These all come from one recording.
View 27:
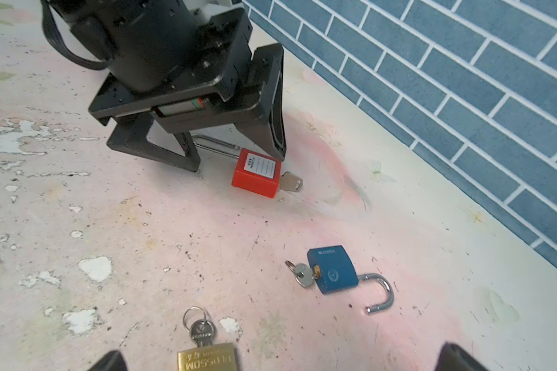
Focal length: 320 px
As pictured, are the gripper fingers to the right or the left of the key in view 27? Left
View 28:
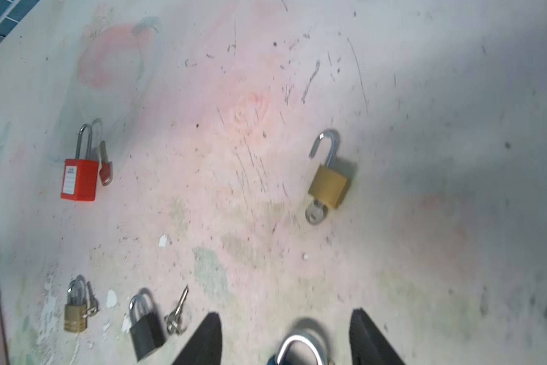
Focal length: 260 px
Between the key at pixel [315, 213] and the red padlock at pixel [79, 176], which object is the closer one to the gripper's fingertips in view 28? The key
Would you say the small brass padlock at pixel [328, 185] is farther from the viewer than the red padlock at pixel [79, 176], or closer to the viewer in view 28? Closer
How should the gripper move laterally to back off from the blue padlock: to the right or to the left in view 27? Left
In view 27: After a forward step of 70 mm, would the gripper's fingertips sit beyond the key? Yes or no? No
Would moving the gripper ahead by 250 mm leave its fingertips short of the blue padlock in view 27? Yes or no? No
